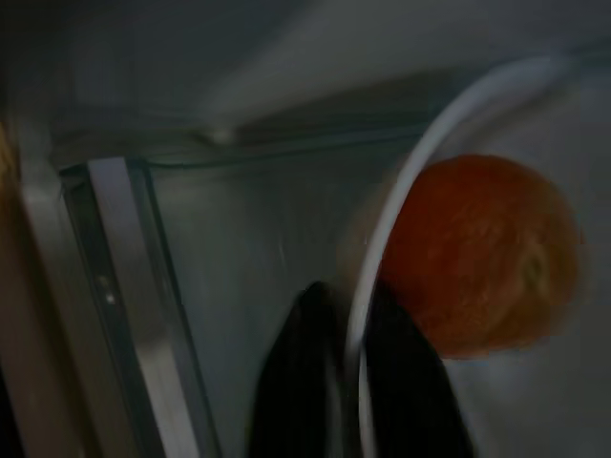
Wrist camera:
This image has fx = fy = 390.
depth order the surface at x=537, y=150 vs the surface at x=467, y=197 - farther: The surface at x=537, y=150.
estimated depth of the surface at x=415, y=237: 10 cm.
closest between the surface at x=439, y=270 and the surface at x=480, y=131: The surface at x=439, y=270.
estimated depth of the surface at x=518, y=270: 10 cm.
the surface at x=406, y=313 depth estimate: 8 cm.
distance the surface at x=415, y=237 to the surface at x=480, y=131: 5 cm.
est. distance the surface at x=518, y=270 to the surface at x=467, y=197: 2 cm.
